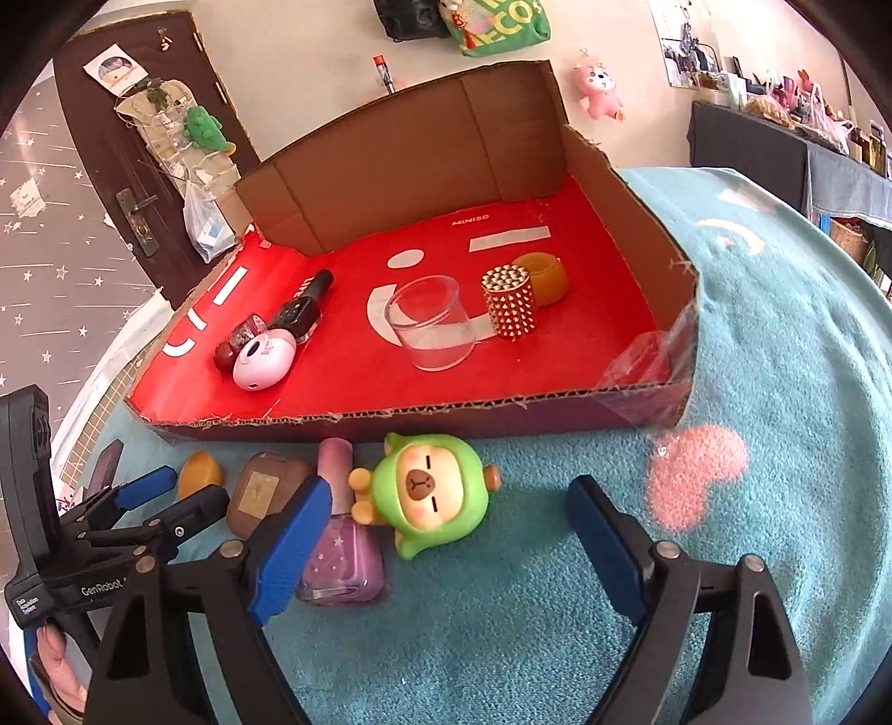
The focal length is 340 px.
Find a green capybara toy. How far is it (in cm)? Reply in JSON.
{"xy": [429, 491], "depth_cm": 10.5}
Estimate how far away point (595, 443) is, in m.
0.126
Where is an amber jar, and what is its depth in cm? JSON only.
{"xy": [542, 278], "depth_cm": 17.3}
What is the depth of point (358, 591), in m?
0.101
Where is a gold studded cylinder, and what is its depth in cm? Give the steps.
Pixel: (509, 301)
Edges: (502, 265), (516, 338)
Span in pixels = sqrt((516 - 502)^2 + (338 - 265)^2) = 74 px
Actual span: about 3.8 cm
Distance = focal length * actual span / span in pixels = 340 * 3.8 / 74 = 17.5 cm
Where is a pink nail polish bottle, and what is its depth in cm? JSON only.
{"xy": [341, 544], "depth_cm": 11.3}
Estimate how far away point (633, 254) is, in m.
0.124
